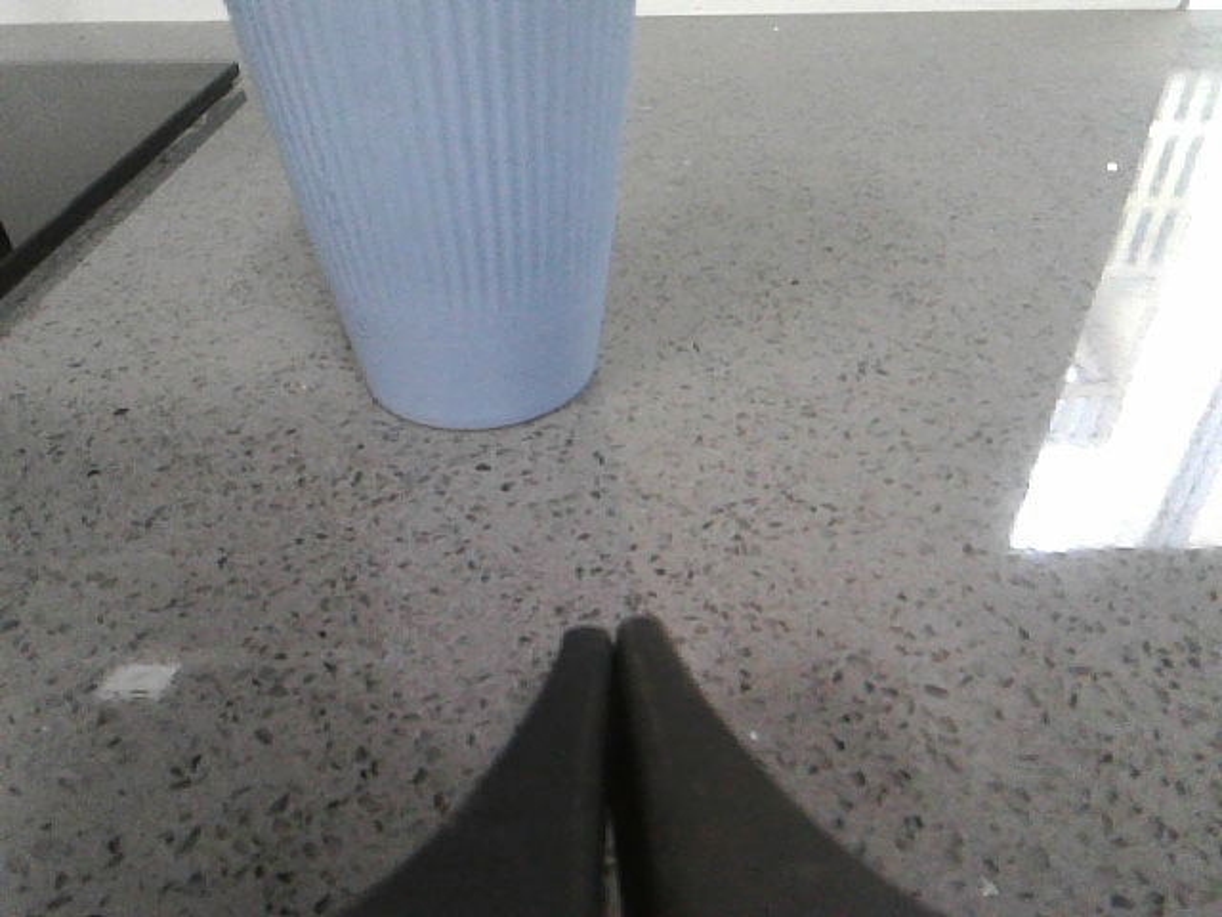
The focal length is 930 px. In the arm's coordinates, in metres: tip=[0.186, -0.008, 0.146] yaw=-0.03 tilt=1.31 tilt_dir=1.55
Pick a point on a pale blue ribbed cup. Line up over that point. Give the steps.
Pale blue ribbed cup: pixel (449, 203)
Where the gripper would land: (631, 827)
Error right in the image: about -0.028 m
Error up in the image: about 0.085 m
Image right, in the arm's axes = (cos(yaw), sin(yaw)) = (cos(-0.03), sin(-0.03)) = (1.000, -0.030)
Image up, in the arm's axes = (-sin(yaw), cos(yaw)) = (0.030, 1.000)
Move = error right * image right + error up * image up = -0.028 * (1.000, -0.030) + 0.085 * (0.030, 1.000) = (-0.025, 0.086) m
Target = tip + move = (0.186, -0.008) + (-0.025, 0.086) = (0.161, 0.078) m
Length of the move = sqrt((-0.025)^2 + 0.086^2) = 0.090 m
Lined up before the move (within 0.02 m)? 0.090 >= 0.02, so no
